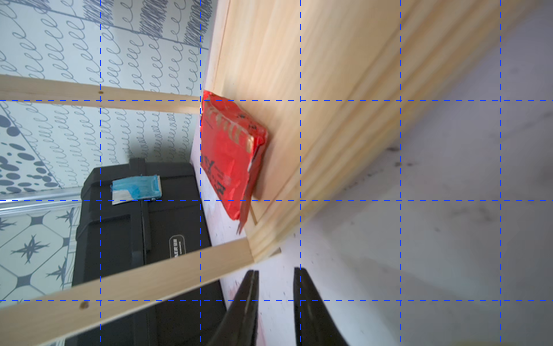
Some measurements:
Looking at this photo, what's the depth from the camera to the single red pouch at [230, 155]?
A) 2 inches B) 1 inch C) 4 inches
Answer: C) 4 inches
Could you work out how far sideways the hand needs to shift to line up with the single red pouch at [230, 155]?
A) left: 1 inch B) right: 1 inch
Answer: A) left: 1 inch
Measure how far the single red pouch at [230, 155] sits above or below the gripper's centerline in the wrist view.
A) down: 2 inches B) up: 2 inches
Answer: B) up: 2 inches
